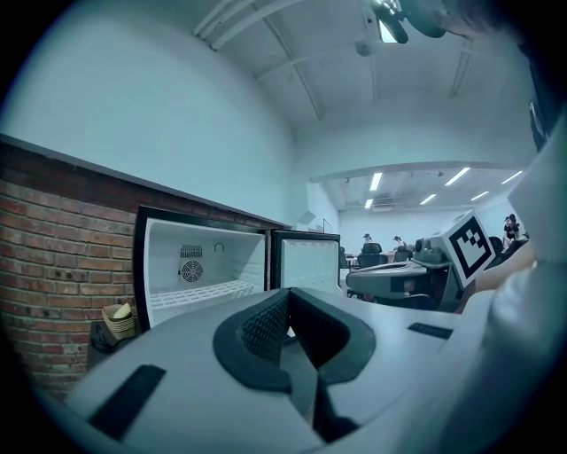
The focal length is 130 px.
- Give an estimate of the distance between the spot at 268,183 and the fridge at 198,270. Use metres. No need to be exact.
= 1.1
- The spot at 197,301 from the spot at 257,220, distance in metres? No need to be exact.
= 1.1
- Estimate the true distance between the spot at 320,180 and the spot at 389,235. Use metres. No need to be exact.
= 3.7
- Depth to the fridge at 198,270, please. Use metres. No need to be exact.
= 0.5
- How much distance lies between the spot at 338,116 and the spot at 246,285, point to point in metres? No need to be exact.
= 2.5
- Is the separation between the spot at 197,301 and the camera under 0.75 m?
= yep
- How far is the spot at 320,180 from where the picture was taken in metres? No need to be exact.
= 2.0
